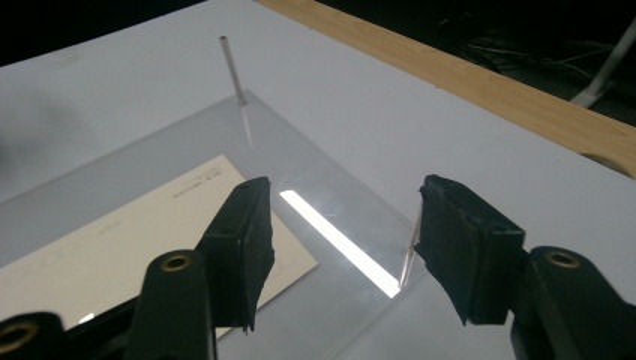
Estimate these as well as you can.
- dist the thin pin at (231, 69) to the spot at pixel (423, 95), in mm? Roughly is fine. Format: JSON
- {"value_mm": 187}
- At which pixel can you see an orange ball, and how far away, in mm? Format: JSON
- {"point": null, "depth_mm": null}
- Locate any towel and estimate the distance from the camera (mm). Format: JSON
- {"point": null, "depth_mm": null}
